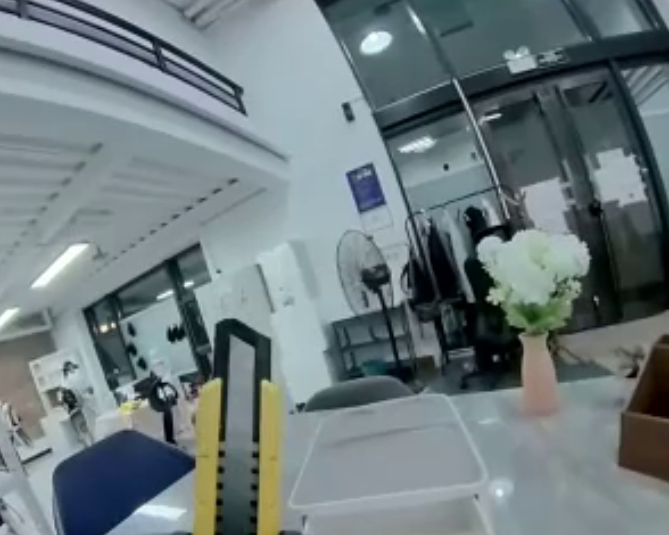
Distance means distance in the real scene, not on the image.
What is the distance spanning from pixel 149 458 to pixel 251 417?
3.016ft

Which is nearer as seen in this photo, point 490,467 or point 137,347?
point 490,467

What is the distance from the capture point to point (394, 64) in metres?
3.887

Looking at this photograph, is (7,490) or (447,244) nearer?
(7,490)

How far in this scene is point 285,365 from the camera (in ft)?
11.161

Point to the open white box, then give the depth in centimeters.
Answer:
(422, 513), 29.3 centimeters

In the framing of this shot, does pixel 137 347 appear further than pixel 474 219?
Yes

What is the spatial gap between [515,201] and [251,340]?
12.552 feet

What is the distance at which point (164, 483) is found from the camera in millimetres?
692

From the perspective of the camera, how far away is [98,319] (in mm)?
4043

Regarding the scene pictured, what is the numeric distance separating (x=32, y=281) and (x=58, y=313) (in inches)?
43.67

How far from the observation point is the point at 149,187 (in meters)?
3.315

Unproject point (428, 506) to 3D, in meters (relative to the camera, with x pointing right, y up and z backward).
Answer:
(0.107, -0.226, -0.291)

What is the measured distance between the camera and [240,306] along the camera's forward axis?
3.700 metres

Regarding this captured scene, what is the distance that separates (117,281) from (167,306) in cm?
84.2

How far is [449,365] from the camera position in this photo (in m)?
3.420

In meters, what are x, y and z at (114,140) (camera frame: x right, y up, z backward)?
(-1.333, 0.902, -1.944)

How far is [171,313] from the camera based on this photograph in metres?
4.401
